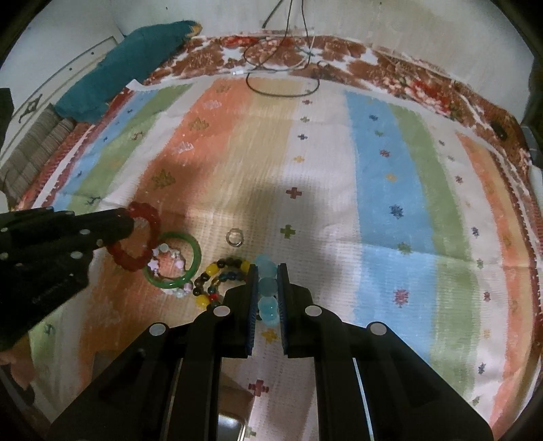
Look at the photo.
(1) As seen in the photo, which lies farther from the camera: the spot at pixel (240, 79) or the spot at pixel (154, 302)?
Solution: spot at pixel (240, 79)
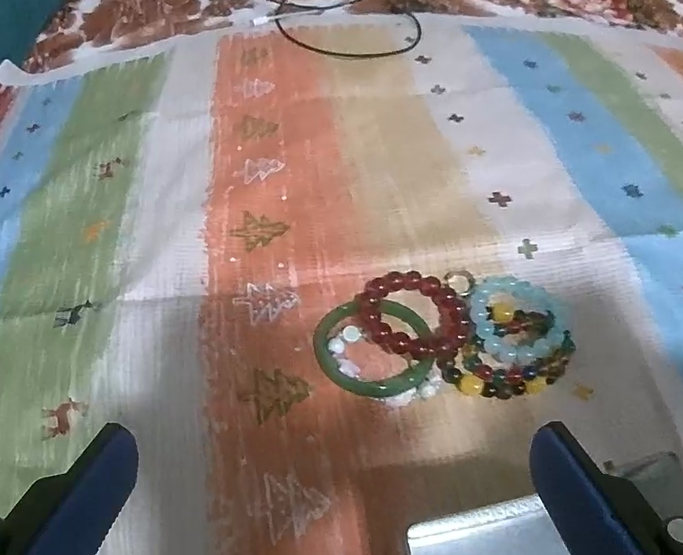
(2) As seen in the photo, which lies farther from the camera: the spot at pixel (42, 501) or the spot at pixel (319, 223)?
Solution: spot at pixel (319, 223)
